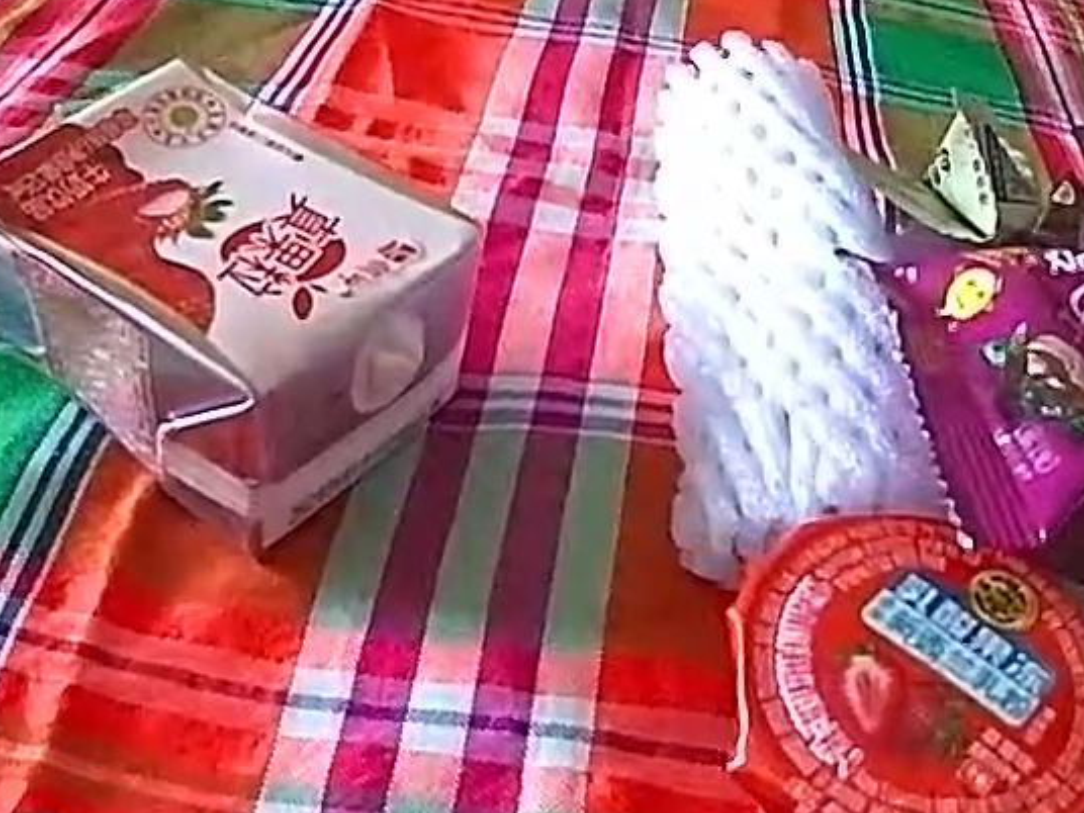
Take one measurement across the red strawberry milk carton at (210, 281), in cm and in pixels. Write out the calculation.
True span ≈ 5.7 cm
Edges: (99, 417), (328, 139)
Apparent span = sqrt((328 - 99)^2 + (417 - 139)^2) = 360 px
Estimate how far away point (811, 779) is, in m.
0.121
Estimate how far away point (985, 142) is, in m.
0.194
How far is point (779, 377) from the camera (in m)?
0.173
